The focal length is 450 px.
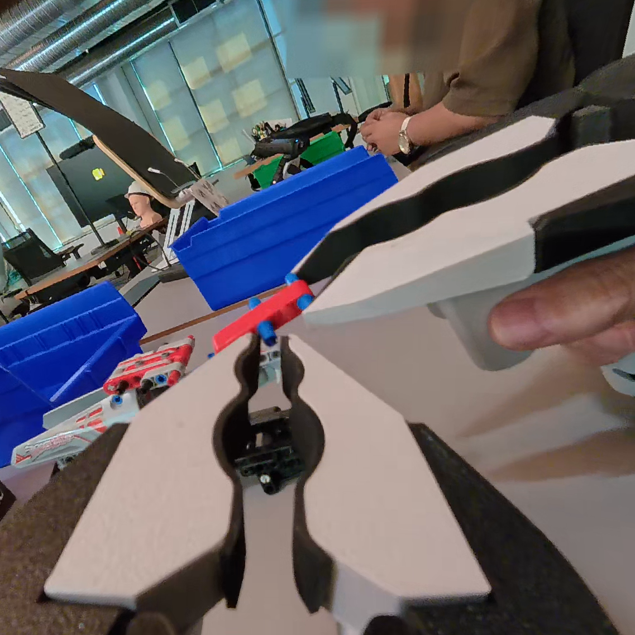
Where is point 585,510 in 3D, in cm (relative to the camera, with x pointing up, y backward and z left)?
(-7.6, -17.6, -10.3)

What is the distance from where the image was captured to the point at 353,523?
2.81 inches

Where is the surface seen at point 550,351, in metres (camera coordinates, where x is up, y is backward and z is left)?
(-0.022, -0.278, -0.134)

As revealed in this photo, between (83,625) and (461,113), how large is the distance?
0.988 meters

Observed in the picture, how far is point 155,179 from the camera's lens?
3.565ft

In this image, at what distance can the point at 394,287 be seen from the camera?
13.2cm

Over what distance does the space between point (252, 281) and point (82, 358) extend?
0.821 ft

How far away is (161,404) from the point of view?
0.097m

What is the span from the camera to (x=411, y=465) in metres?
0.085

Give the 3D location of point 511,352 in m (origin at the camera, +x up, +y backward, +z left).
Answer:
(-0.013, -0.156, -0.063)

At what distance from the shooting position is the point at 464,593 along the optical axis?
62mm

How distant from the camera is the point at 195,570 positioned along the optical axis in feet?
0.199

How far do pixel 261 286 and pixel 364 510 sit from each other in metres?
0.551

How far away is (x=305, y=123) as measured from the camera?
8.854 ft

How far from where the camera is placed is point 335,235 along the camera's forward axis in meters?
0.163

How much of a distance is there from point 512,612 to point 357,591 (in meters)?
0.021
